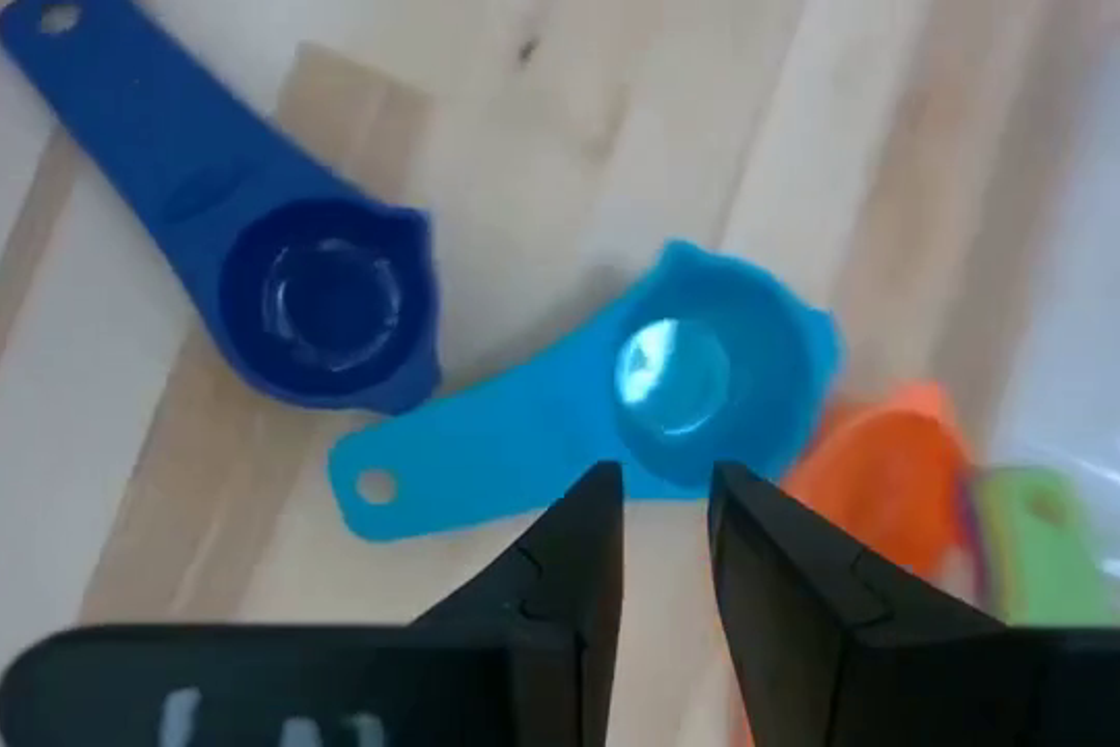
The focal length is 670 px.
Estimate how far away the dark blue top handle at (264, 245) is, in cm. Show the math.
Actual size ≈ 12.1 cm
Edges: (23, 71), (438, 371)
Size in the image = √((438 − 23)² + (371 − 71)²) = 512 px
Distance = focal length × actual size / size in the image = 670 × 12.1 / 512 = 15.8 cm
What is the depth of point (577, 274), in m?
0.203
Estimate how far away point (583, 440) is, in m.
0.179
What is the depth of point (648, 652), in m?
0.212
